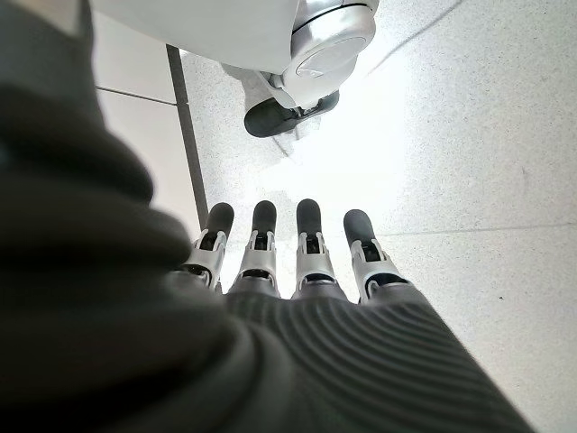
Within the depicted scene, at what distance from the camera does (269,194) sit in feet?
1.82

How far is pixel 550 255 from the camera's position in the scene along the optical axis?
1.665 ft

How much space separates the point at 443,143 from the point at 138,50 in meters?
0.52

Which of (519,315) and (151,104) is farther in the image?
(519,315)

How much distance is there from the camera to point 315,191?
54.0 centimetres

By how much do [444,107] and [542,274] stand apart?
15.10 inches

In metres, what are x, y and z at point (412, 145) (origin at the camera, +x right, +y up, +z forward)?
(0.273, 0.132, 0.501)

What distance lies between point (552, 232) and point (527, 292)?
128 millimetres

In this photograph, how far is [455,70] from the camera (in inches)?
18.16

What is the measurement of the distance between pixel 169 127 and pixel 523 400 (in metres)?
0.93

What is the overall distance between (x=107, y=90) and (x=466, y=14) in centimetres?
56.2

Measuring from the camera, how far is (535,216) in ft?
1.63

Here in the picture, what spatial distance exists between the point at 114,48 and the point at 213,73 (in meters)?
0.21

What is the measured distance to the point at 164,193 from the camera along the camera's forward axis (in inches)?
15.92

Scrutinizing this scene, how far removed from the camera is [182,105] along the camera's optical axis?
1.640 ft

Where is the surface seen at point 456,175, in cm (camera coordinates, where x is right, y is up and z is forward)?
(35.7, 7.7, 50.2)

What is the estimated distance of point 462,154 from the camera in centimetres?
49.2

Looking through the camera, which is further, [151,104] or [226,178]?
[226,178]

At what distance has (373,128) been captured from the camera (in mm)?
503

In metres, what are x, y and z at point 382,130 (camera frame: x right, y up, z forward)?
(0.218, 0.161, 0.502)
